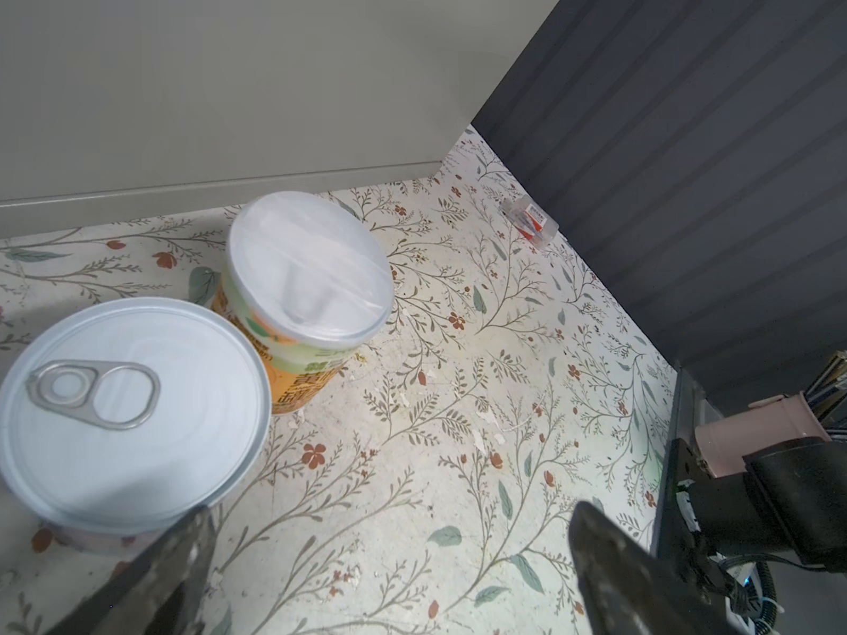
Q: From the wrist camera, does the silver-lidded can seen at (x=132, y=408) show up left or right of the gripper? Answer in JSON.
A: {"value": "left"}
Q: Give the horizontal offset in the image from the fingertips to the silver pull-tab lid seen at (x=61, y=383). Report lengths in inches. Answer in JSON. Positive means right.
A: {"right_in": -3.9}
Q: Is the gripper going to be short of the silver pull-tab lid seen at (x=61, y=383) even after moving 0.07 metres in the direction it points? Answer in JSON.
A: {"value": false}
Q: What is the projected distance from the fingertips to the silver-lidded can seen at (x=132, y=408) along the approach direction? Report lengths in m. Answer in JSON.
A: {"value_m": 0.031}
